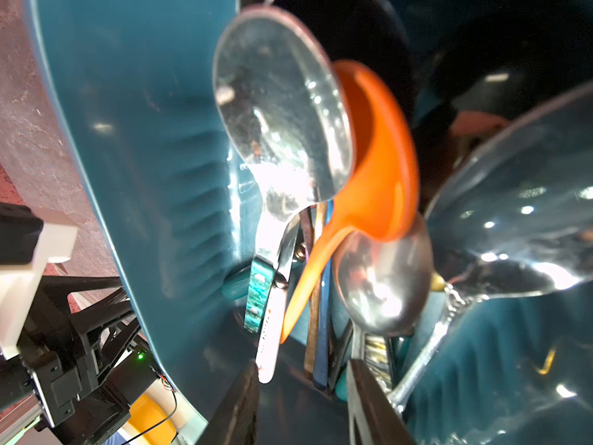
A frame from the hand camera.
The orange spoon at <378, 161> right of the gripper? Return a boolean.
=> True
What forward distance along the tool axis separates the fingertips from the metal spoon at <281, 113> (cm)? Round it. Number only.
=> 1
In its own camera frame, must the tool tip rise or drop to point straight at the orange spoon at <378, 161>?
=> up
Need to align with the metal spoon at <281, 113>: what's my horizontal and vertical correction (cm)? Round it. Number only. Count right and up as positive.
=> (-1, +8)
